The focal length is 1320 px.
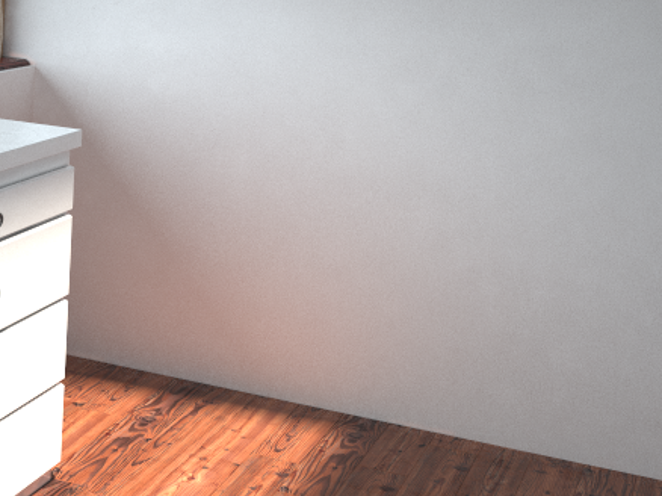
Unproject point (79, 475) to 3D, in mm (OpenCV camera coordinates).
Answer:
(-633, 564, 3383)

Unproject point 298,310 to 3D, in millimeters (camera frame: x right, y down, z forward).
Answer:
(-98, 177, 3933)

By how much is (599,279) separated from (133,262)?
1373 mm

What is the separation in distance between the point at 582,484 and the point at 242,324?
1.04 m

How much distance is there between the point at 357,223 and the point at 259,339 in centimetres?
48

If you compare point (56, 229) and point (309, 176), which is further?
point (309, 176)

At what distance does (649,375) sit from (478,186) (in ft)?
2.14

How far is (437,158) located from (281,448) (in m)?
0.89

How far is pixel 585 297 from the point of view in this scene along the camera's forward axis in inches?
145

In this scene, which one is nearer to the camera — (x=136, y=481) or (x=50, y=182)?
(x=50, y=182)

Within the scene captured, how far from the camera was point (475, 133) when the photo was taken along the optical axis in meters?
3.66

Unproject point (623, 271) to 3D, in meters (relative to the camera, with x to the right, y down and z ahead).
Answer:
(0.76, 0.05, 3.63)

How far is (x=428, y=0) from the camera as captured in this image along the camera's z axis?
3.61 metres

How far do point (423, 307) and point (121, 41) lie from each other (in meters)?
1.18

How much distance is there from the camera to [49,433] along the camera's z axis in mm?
3224

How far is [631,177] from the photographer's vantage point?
3563 millimetres

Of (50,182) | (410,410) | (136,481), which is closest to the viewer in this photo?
(50,182)

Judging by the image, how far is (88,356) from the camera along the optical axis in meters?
4.18

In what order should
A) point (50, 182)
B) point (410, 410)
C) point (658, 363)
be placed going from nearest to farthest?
1. point (50, 182)
2. point (658, 363)
3. point (410, 410)

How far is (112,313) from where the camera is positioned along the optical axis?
4.12 m

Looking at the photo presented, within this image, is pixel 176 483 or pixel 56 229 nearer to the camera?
pixel 56 229

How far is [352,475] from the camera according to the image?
11.7 ft

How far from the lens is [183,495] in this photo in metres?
3.34
